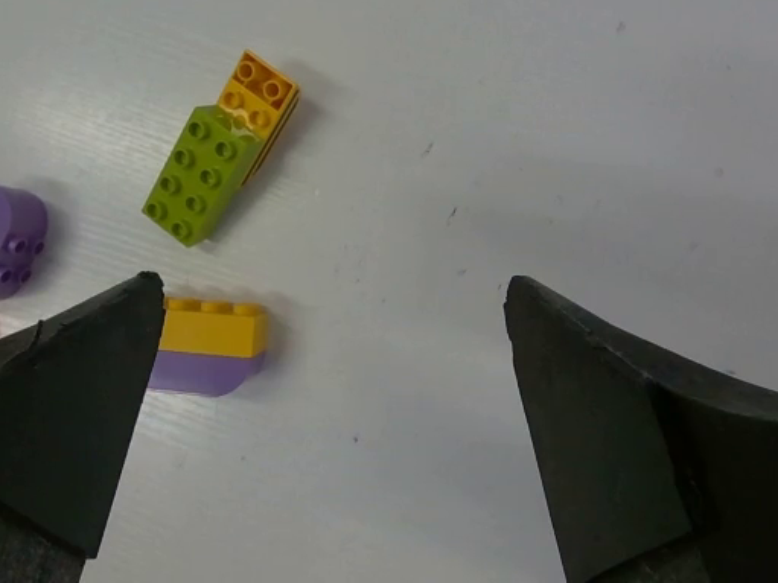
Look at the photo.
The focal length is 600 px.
If someone crossed the green brick @ <213, 152> over to the gripper's opposite side, would it move right or left as seen by the camera?
[A] left [B] right
[B] right
In photo terms, if a rope tied to the green brick @ <213, 152> is pulled leftwards, does the green brick @ <213, 152> move toward the centre or away from the centre?
[A] toward the centre [B] away from the centre
[B] away from the centre
